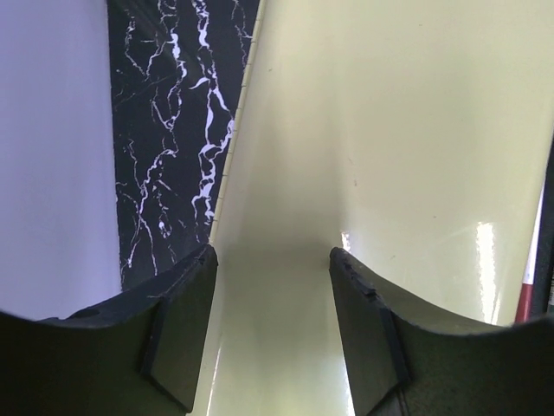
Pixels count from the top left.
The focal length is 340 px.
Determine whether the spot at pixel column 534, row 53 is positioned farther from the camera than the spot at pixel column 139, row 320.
Yes.
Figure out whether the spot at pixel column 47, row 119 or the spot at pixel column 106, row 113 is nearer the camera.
The spot at pixel column 47, row 119.
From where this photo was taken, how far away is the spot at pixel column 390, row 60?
15.4cm.
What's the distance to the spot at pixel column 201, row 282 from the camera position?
12.1cm.
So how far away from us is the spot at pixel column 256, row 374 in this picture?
16.0cm.
